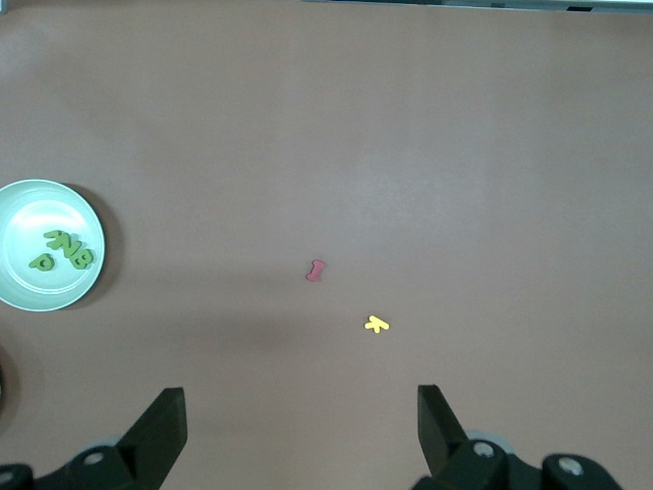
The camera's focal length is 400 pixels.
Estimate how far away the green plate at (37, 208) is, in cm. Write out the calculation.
Real size: about 19.0 cm
Edges: (52, 182), (52, 309)
Size in the image = 309 - 182 = 127 px
Depth = focal length * real size / size in the image = 400 * 19.0 / 127 = 59.8 cm
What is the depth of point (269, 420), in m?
0.618
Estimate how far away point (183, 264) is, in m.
0.611
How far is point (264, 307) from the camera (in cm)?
61.3
